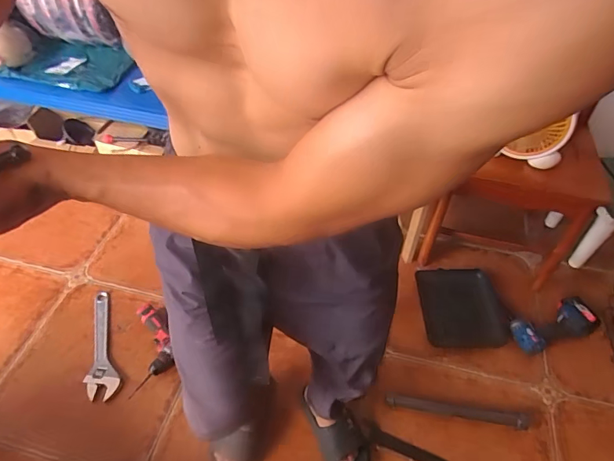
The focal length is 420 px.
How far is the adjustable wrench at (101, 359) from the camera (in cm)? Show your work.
Opposite edges: (102, 291), (102, 401)
True size parallel to the image plane: about 32.9 cm
Apparent size = 401 - 291 = 110 px
Distance = focal length * true size / apparent size = 420 * 32.9 / 110 = 125.6 cm
